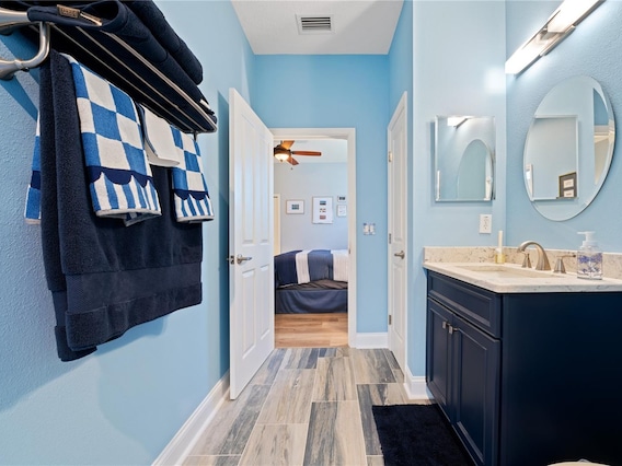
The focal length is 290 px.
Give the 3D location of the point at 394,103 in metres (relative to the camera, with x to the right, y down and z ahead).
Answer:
(0.74, -1.14, 2.52)

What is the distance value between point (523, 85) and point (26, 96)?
93.3 inches

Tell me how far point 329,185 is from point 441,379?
5.22 meters

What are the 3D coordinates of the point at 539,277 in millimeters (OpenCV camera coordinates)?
(1129, 219, 1400)

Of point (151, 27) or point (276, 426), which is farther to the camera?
point (276, 426)

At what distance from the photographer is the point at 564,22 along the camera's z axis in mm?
1414

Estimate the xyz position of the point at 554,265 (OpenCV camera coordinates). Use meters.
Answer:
(1.27, 0.17, 1.47)

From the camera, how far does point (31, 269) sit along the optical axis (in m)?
0.78

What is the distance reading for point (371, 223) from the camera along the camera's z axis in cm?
280

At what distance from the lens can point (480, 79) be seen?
1926mm

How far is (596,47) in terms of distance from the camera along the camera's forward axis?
128 centimetres

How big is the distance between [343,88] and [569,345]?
2.62 m

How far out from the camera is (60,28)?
75cm

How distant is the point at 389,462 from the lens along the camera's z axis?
138 centimetres

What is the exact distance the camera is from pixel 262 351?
8.00 ft

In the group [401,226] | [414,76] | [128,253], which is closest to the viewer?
[128,253]

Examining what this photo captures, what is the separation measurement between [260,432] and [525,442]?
1.27 meters

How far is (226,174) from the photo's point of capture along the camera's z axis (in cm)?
208

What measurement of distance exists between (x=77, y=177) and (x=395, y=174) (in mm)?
2211

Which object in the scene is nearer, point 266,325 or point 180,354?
point 180,354

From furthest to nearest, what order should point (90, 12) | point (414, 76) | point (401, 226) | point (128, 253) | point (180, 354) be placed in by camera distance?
point (401, 226) > point (414, 76) > point (180, 354) > point (128, 253) > point (90, 12)

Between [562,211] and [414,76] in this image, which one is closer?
[562,211]

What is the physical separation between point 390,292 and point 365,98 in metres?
1.88
